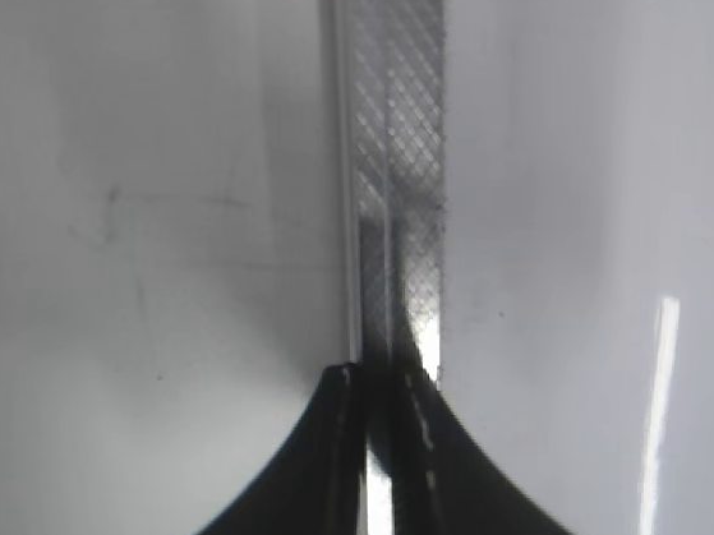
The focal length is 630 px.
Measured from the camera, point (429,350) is 11.8 cm away.
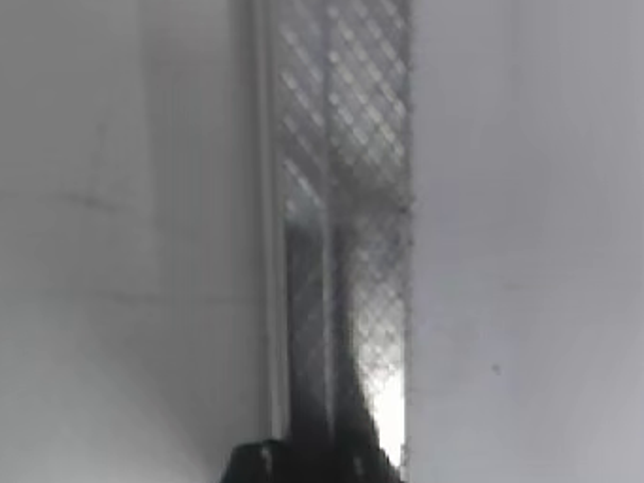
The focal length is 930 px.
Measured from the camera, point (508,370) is 12.5 cm away.
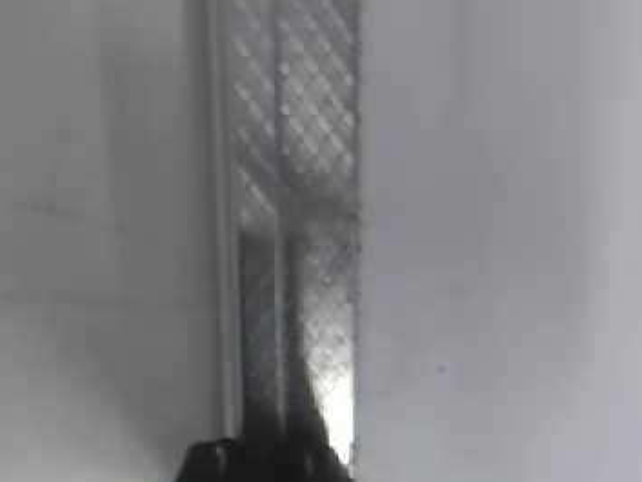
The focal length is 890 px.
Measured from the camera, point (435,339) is 12.4 cm away.
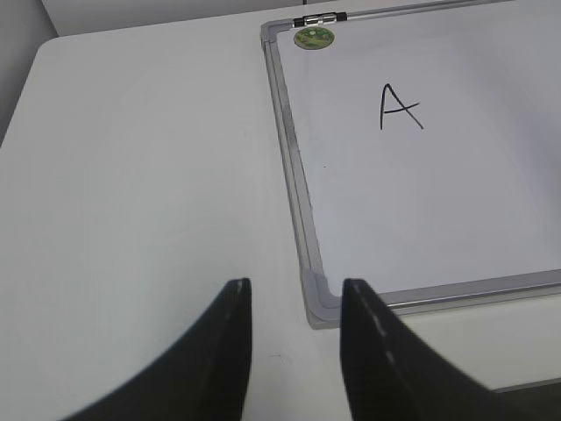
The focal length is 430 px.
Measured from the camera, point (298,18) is 62.0 cm away.
